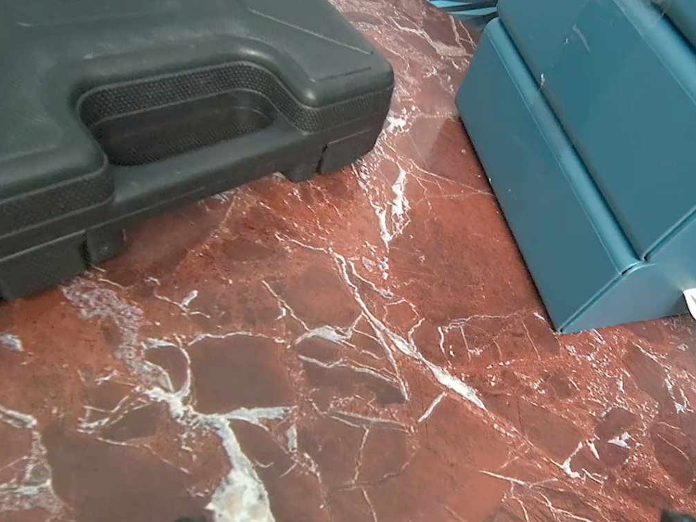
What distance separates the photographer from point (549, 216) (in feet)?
0.888

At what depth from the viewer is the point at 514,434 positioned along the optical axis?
0.770 feet

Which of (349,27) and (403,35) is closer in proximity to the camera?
(349,27)

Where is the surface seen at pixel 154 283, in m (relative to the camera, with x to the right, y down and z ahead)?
(-0.088, 0.010, 0.241)

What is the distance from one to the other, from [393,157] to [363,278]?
104 millimetres

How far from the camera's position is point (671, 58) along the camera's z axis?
0.190 metres

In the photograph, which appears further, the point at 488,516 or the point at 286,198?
the point at 286,198

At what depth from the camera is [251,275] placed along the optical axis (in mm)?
254

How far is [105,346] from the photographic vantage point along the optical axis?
22.0 centimetres

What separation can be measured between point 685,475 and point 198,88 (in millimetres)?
334

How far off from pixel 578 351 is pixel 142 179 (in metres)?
0.251

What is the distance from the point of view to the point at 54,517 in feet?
0.605

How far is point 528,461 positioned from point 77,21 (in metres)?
0.284

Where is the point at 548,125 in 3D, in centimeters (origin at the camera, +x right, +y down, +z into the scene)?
(12.3, -7.8, 27.0)

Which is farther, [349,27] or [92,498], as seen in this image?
[349,27]

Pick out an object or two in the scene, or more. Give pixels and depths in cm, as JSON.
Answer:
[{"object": "flat black case", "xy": [18, 71], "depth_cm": 20.5}]

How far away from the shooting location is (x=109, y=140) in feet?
0.783

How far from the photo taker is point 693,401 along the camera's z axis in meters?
0.272
